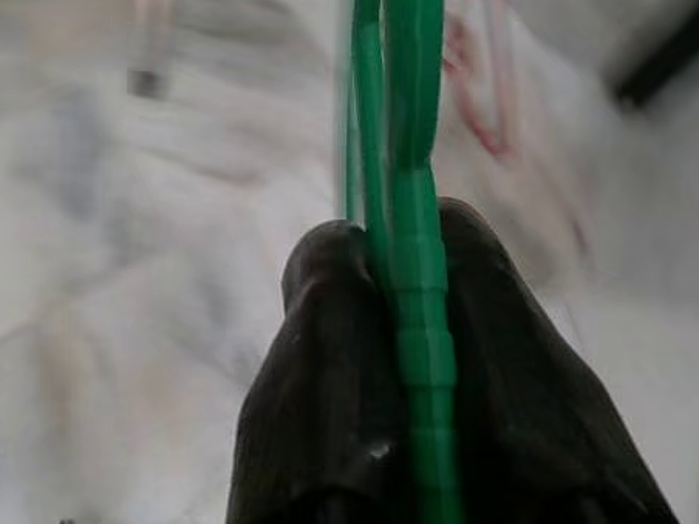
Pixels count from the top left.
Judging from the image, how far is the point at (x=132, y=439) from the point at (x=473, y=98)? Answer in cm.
Approximately 65.8 cm.
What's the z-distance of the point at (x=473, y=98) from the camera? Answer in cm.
Approximately 93.4 cm.
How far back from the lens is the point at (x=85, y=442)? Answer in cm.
Approximately 65.4 cm.
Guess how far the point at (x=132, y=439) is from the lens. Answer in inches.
Approximately 26.1 in.
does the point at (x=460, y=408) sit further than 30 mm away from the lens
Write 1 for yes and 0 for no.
1
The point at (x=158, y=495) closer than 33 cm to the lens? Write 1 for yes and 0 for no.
0
